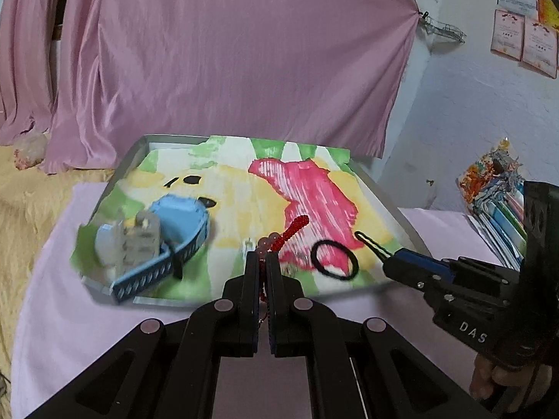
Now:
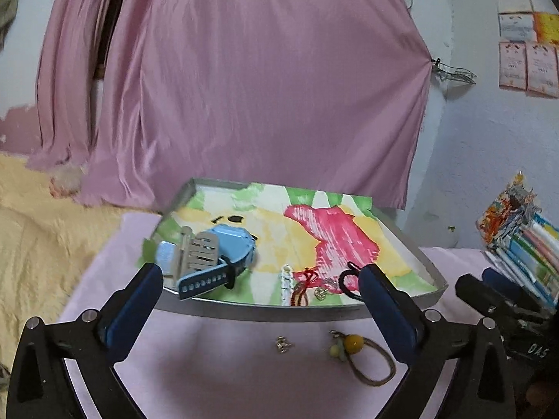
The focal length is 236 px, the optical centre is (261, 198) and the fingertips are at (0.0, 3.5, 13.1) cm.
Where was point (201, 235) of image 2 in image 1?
[142, 215]
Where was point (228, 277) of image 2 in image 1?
[174, 266]
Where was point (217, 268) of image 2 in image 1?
[157, 262]
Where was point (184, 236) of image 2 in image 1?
[117, 224]
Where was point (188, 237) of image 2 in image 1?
[120, 226]
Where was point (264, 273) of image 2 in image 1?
[223, 248]
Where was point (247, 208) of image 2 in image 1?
[206, 166]
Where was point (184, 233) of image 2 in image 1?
[117, 221]
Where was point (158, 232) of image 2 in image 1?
[100, 211]
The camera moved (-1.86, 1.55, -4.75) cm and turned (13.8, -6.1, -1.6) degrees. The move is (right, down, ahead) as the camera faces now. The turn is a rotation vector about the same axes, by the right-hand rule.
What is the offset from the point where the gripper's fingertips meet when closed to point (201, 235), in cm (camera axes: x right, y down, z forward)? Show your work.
In image 1: (142, 215)
Lens distortion: too large to triangulate
Estimated depth: about 20.3 cm
Right of the camera = (x - centre x) * depth / focal length = (201 - 261) * 20.3 / 236 = -5.2 cm
Down from the camera = (y - centre y) * depth / focal length = (235 - 198) * 20.3 / 236 = 3.2 cm
Offset = (right, down, depth) - fingertips = (-5.2, 3.2, 20.3) - (0.0, 3.5, 13.1) = (-5.2, -0.3, 7.2) cm
Would the fingertips close on that exact spot? no
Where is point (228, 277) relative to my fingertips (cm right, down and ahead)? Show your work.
In image 1: (174, 266)
Lens distortion: small
With the camera's turn undone = (174, 266) rotated by (-13.8, 6.1, 1.6) degrees = (191, 327)
Parallax in y = 327 - 277 = 50 px
Pixels from centre = 327 - 198 = 129 px
Depth = (focal length * move down - pixels from centre * move ahead) / parallax = (236 * 1.55 - 129 * (-4.75)) / 50 = (365.8 - (-612.75)) / 50 = 978.55 / 50 = 19.6 cm
Right of the camera: about -2.9 cm
Down from the camera: about 6.8 cm
Offset = (right, down, depth) - fingertips = (-2.9, 6.8, 19.6) - (0.0, 3.5, 13.1) = (-2.9, 3.3, 6.5) cm
Would the fingertips close on that exact spot? no
